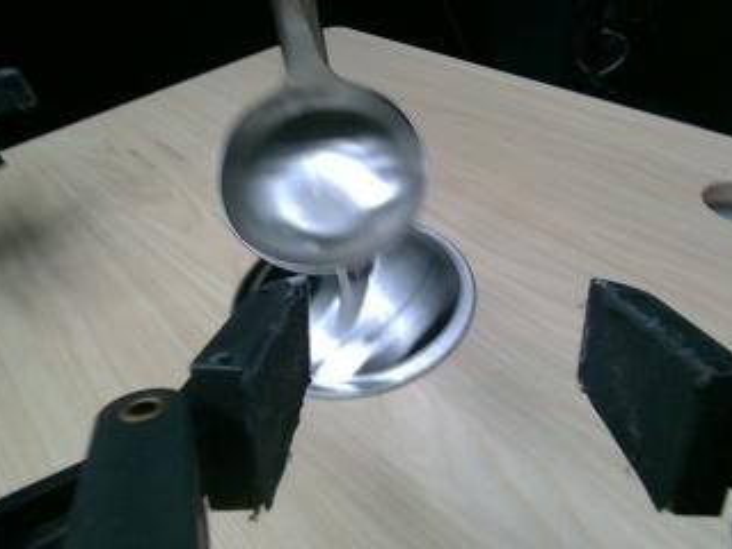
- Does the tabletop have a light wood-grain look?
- Yes, it does.
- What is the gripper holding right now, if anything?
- The gripper's jaws are open and nothing is held between them.
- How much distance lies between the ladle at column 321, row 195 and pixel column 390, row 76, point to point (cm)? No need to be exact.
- 34 cm
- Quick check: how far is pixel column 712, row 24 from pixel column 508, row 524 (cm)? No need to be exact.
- 159 cm
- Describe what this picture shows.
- A shiny metal ladle hangs over a round metal bowl on a light wood table, with the dark jaws of a gripper open in the foreground.
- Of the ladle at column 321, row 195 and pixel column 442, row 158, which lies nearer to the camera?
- the ladle at column 321, row 195
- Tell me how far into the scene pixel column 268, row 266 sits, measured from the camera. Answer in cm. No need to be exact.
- 33 cm
